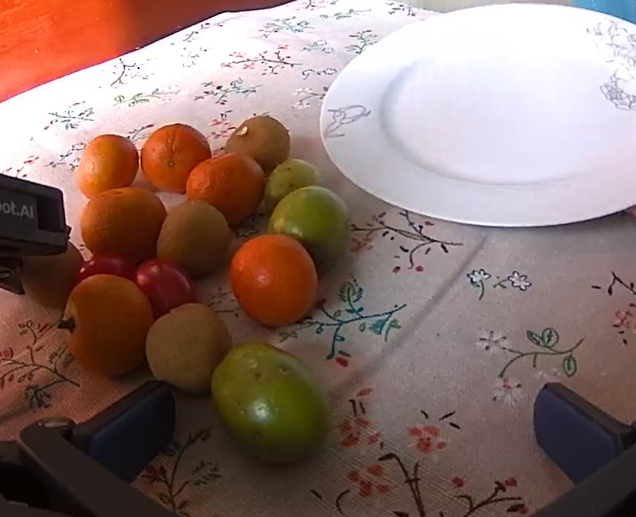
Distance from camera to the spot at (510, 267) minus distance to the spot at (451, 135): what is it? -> Estimated -6.0 centimeters.
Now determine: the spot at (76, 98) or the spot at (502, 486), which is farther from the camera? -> The spot at (76, 98) is deeper.
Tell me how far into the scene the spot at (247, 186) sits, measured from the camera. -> Approximately 21.9 centimeters.
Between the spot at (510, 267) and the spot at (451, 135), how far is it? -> Straight line: 8.8 centimeters.
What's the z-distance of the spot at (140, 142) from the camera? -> It's about 29.8 centimeters away.
